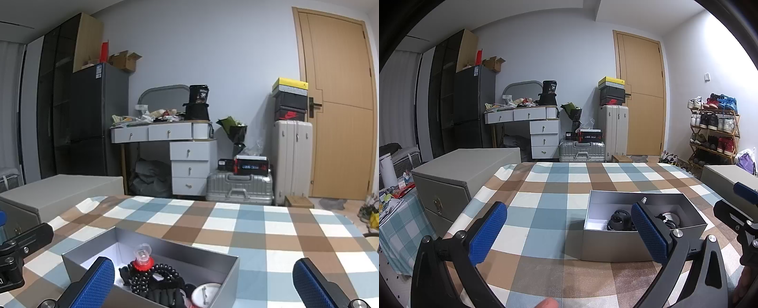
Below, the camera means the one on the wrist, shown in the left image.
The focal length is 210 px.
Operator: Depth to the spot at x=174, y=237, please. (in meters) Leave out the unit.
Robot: 0.375
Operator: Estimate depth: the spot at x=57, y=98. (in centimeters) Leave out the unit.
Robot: 222.3
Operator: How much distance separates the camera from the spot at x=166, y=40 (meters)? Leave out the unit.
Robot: 2.236
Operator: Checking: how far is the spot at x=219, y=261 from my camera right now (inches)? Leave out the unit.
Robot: 8.3
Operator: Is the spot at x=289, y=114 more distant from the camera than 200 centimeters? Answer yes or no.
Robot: No
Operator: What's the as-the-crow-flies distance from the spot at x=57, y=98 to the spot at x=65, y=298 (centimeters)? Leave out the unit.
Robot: 279.0
